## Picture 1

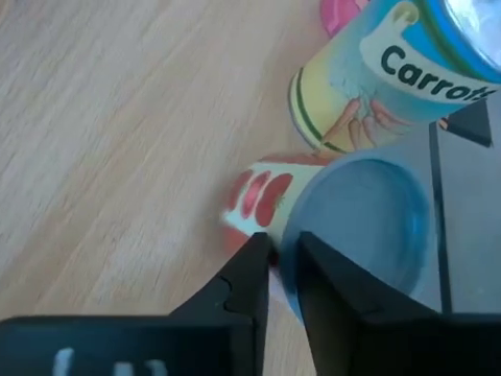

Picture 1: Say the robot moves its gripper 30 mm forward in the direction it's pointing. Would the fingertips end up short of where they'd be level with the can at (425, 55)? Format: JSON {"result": true}
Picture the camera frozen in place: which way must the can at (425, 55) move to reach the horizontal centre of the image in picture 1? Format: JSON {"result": "left"}
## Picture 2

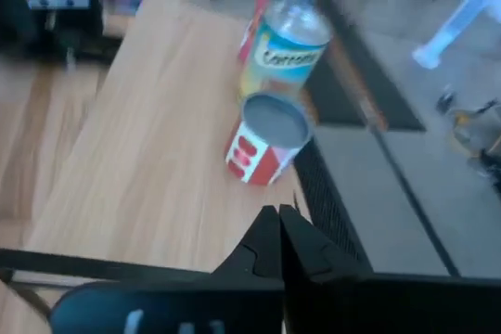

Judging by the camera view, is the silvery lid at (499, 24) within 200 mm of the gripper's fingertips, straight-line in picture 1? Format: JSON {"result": true}
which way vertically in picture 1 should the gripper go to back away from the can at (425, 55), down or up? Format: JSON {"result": "down"}
